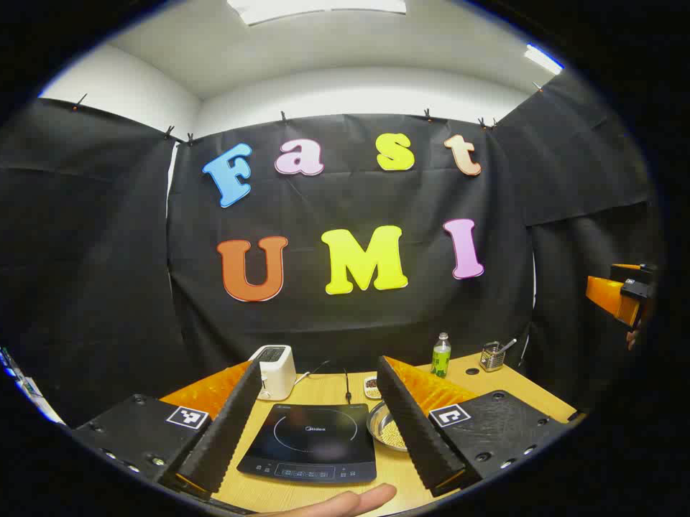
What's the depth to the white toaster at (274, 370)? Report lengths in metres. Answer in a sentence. From the viewpoint of this photo, the white toaster at (274, 370) is 0.568m away.
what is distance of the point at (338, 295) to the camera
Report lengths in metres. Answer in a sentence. The point at (338, 295) sits 0.918m from the camera.
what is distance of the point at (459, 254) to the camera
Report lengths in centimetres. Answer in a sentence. From where the picture was taken, the point at (459, 254) is about 91.1cm away.
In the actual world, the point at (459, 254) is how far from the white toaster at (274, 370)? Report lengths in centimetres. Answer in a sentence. Measured in 3D, the distance from the point at (459, 254) to the white toaster at (274, 370) is 86.8cm.
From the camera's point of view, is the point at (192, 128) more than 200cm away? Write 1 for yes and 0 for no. 0
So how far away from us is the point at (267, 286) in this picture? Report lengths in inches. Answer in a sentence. Looking through the camera, the point at (267, 286) is about 35.4in away.
